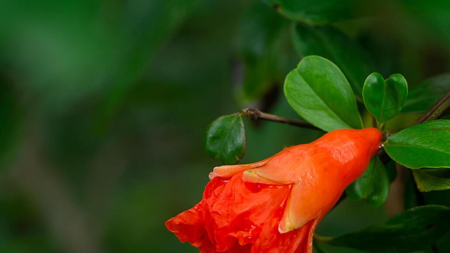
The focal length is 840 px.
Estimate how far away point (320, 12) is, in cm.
22.3
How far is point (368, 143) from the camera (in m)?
0.189
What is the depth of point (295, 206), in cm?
17.8
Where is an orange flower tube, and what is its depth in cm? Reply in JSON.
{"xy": [272, 212], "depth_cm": 17.8}
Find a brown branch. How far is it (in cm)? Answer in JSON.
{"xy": [275, 118], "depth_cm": 19.6}
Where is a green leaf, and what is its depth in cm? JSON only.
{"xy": [402, 231], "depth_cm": 19.4}
